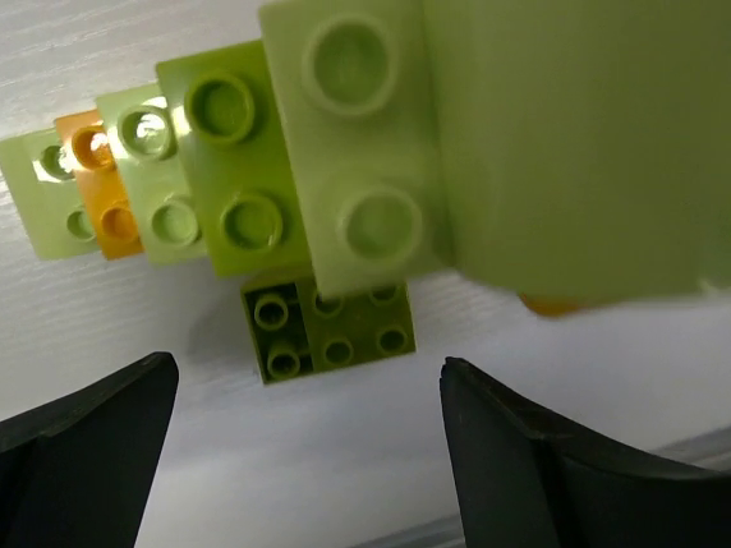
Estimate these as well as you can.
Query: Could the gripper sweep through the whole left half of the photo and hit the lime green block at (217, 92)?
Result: yes
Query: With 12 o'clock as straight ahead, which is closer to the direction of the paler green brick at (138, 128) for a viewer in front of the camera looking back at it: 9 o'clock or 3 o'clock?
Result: 3 o'clock
